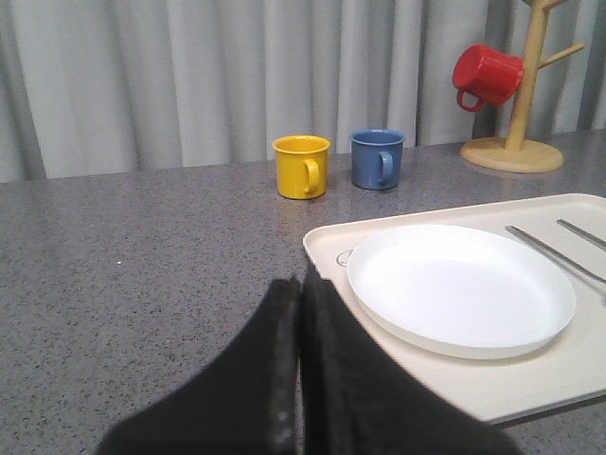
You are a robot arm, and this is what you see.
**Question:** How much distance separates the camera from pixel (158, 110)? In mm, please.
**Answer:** Around 722 mm.

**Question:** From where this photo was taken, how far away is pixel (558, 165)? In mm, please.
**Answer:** Around 708 mm.

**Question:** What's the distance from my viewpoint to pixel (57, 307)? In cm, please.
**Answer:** Around 40.6 cm.

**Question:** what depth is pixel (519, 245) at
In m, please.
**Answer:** Around 0.445 m.

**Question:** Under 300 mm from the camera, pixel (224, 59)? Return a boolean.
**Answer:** False

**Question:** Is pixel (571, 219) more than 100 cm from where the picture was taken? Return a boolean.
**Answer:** False

